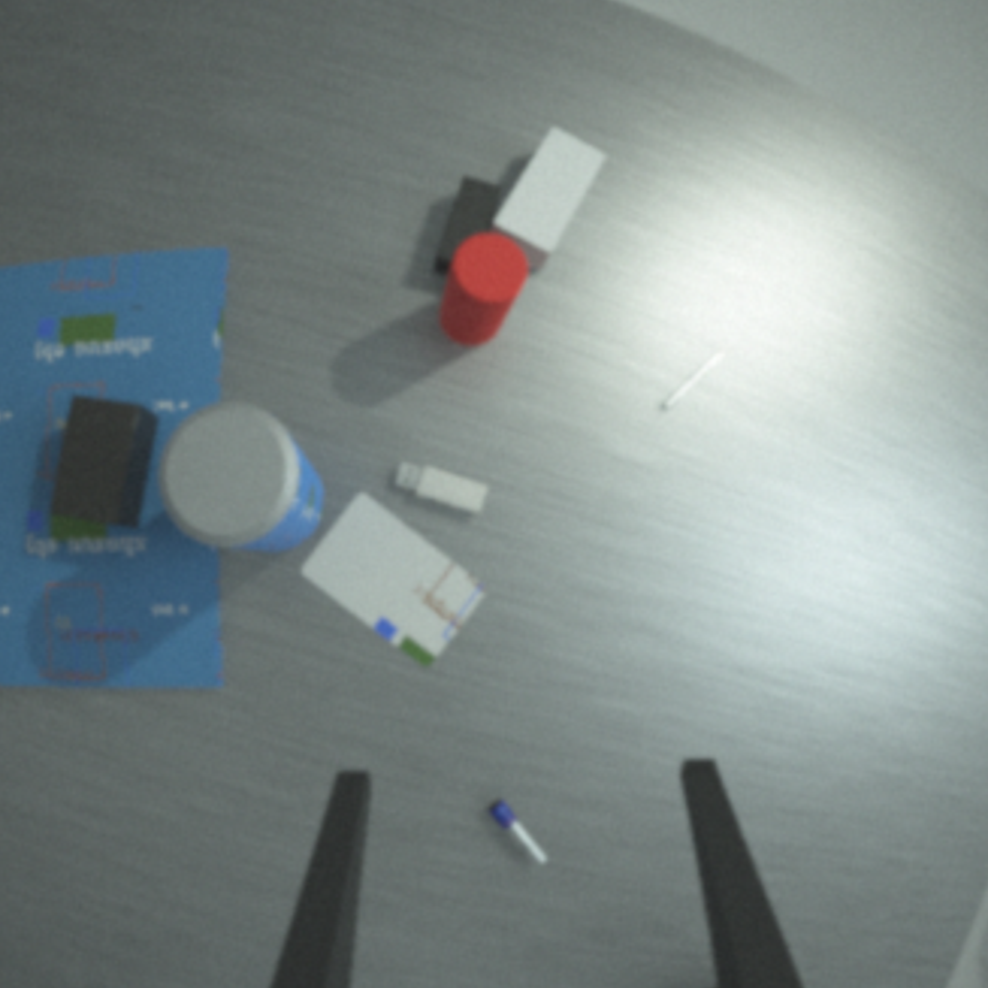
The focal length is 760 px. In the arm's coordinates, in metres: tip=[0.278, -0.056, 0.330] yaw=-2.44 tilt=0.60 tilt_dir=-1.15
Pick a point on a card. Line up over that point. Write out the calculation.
Card: pixel (394, 581)
Where the gripper would land if lowered straight down: (433, 641)
Gap right in the picture ~ -0.020 m
Gap up in the picture ~ 0.032 m
Picture right, in the arm's axes = (cos(yaw), sin(yaw)) = (cos(-2.44), sin(-2.44)) = (-0.764, -0.645)
Picture up, in the arm's axes = (-sin(yaw), cos(yaw)) = (0.645, -0.764)
Move = gap right * picture right + gap up * picture up = -0.020 * (-0.764, -0.645) + 0.032 * (0.645, -0.764) = (0.036, -0.012) m
Goal = tip + move = (0.278, -0.056) + (0.036, -0.012) = (0.314, -0.068) m
Length of the move = sqrt(0.036**2 + (-0.012)**2) = 0.038 m
Lined up before the move (within 0.02 m)? 0.038 >= 0.02, so no
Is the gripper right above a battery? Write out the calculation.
Battery: pixel (518, 832)
Where the gripper would land if lowered straight down: (433, 641)
Gap right in the picture ~ 0.040 m
Gap up in the picture ~ -0.109 m
Picture right, in the arm's axes = (cos(yaw), sin(yaw)) = (cos(-2.44), sin(-2.44)) = (-0.764, -0.645)
Picture up, in the arm's axes = (-sin(yaw), cos(yaw)) = (0.645, -0.764)
Move = gap right * picture right + gap up * picture up = 0.040 * (-0.764, -0.645) + (-0.109) * (0.645, -0.764) = (-0.101, 0.057) m
Goal = tip + move = (0.278, -0.056) + (-0.101, 0.057) = (0.177, 0.001) m
Length of the move = sqrt((-0.101)**2 + 0.057**2) = 0.116 m
Lined up (within 0.02 m)? 0.116 >= 0.02, so no
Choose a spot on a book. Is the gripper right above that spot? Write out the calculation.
Book: pixel (4, 454)
Where the gripper would land if lowered straight down: (433, 641)
Gap right in the picture ~ -0.240 m
Gap up in the picture ~ 0.109 m
Picture right, in the arm's axes = (cos(yaw), sin(yaw)) = (cos(-2.44), sin(-2.44)) = (-0.764, -0.645)
Picture up, in the arm's axes = (-sin(yaw), cos(yaw)) = (0.645, -0.764)
Move = gap right * picture right + gap up * picture up = -0.240 * (-0.764, -0.645) + 0.109 * (0.645, -0.764) = (0.254, 0.072) m
Goal = tip + move = (0.278, -0.056) + (0.254, 0.072) = (0.532, 0.016) m
Length of the move = sqrt(0.254**2 + 0.072**2) = 0.264 m
Lined up (within 0.02 m)? 0.264 >= 0.02, so no
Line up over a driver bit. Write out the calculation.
Driver bit: pixel (696, 379)
Where the gripper would land if lowered straight down: (433, 641)
Gap right in the picture ~ 0.157 m
Gap up in the picture ~ 0.144 m
Picture right, in the arm's axes = (cos(yaw), sin(yaw)) = (cos(-2.44), sin(-2.44)) = (-0.764, -0.645)
Picture up, in the arm's axes = (-sin(yaw), cos(yaw)) = (0.645, -0.764)
Move = gap right * picture right + gap up * picture up = 0.157 * (-0.764, -0.645) + 0.144 * (0.645, -0.764) = (-0.027, -0.211) m
Goal = tip + move = (0.278, -0.056) + (-0.027, -0.211) = (0.251, -0.267) m
Length of the move = sqrt((-0.027)**2 + (-0.211)**2) = 0.213 m
Lined up before the move (within 0.02 m)? 0.213 >= 0.02, so no
